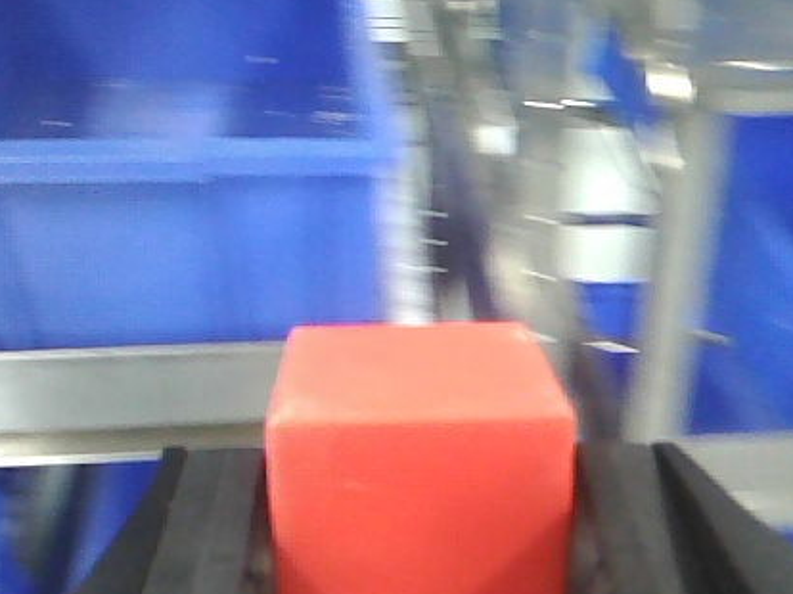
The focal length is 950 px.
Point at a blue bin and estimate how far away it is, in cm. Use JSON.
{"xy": [92, 104], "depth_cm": 93.4}
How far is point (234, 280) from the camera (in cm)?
62.5
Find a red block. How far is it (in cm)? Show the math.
Position in the image: (420, 443)
Edges: (271, 507), (572, 501)
Apparent size = sqrt((572 - 271)^2 + (507 - 501)^2) = 301 px
Physical size: about 3.3 cm
Depth = focal length * physical size / apparent size = 950 * 3.3 / 301 = 10.4 cm
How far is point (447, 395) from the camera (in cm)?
10.6
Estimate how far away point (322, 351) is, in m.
0.118
